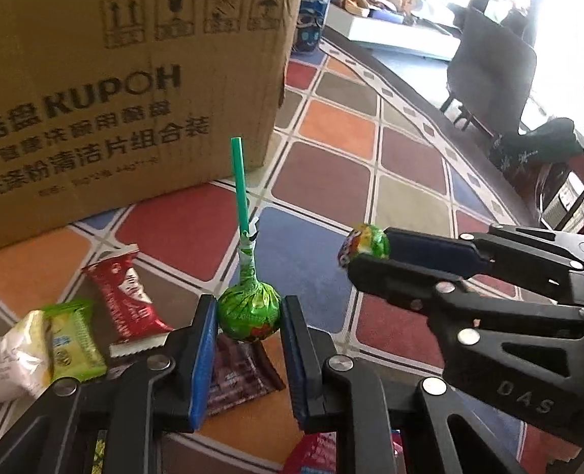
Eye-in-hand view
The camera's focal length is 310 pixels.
> Compute the depth of the cardboard box at x=89, y=92 in camera coordinates. Use metres. Number only.
0.103
> For this image, determine the depth of the wrapped snacks at x=65, y=326. Use metres. Number only.
0.118
> In the actual world, the wrapped snacks at x=65, y=326 are how far from the spot at pixel x=29, y=352? Use metres. Number only.
0.024
> Please give distance of the spot at pixel x=408, y=31 from the cardboard box at x=89, y=92. Use metres. Number only.
2.726
> From where this photo was taken, how far away is the spot at pixel x=186, y=348? Use metres. Number only.
0.085
> For my depth test, please say which of the spot at pixel x=29, y=352 and the spot at pixel x=348, y=218 is the farther object.
spot at pixel x=348, y=218
> Depth comparison between the spot at pixel x=380, y=218 and the spot at pixel x=230, y=21: which is farther?
spot at pixel x=380, y=218
> Camera-to-spot at pixel x=374, y=208 range? Use metres. Number only.
0.225
